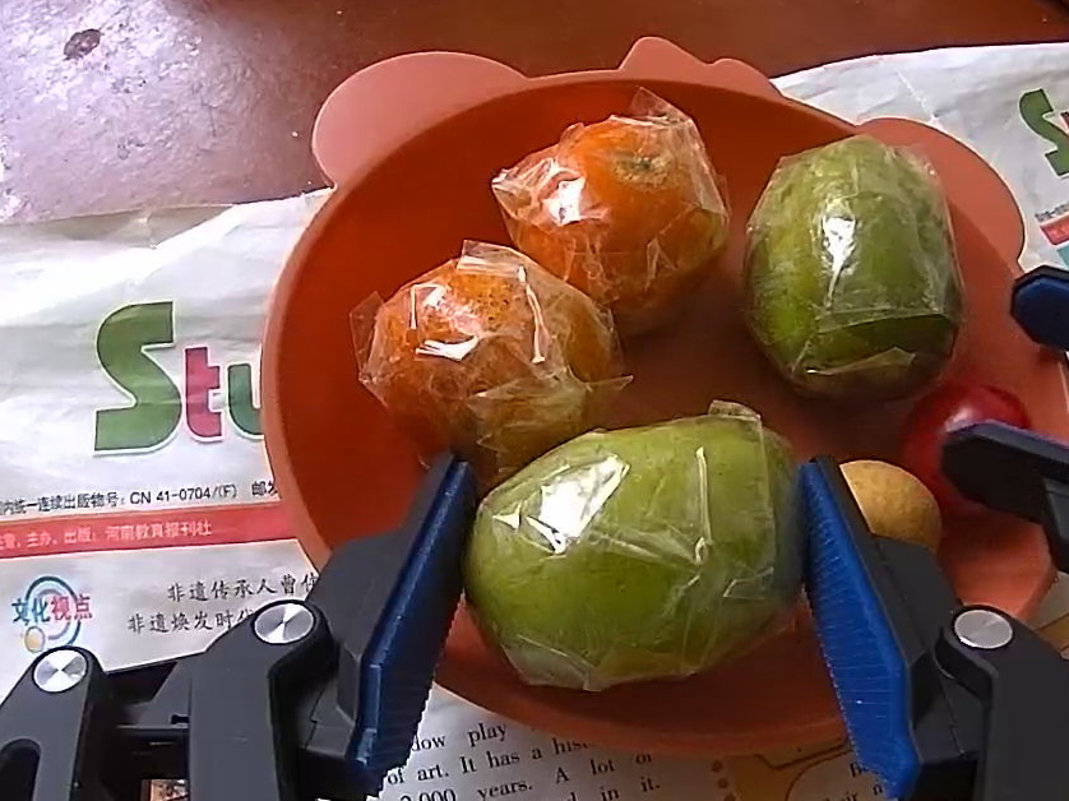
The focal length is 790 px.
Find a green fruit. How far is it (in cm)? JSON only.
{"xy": [855, 295], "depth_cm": 13.2}
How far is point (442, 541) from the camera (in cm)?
9.9
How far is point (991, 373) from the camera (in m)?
0.158
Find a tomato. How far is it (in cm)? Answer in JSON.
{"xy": [953, 403], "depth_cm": 13.8}
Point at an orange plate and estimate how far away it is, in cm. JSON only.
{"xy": [415, 139], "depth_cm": 14.6}
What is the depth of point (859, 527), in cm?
9.7
